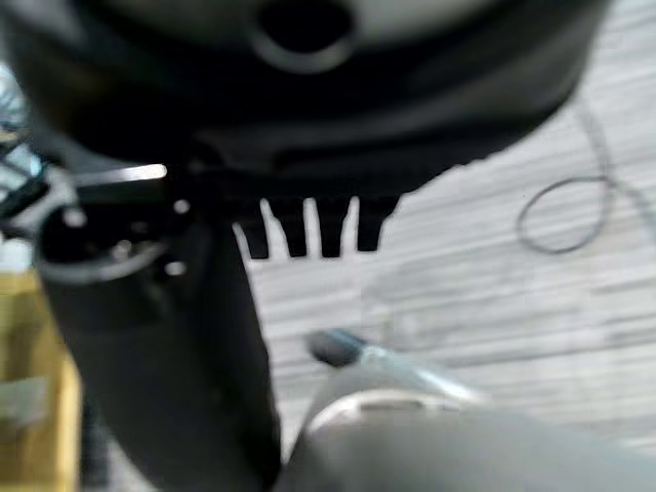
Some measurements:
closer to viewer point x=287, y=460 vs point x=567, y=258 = point x=287, y=460
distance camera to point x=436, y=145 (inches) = 2
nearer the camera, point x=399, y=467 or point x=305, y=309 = point x=399, y=467
